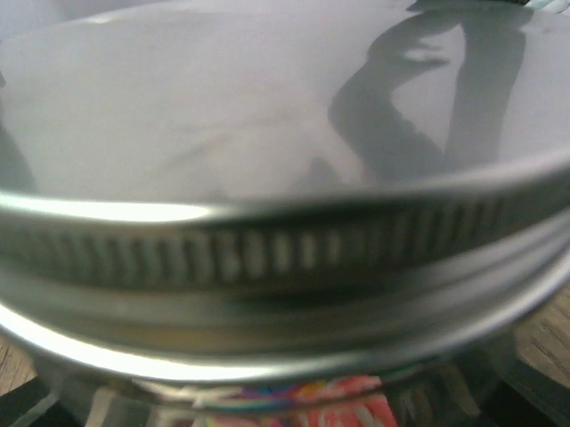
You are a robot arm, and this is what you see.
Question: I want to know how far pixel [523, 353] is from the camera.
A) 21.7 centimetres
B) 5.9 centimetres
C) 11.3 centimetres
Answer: C

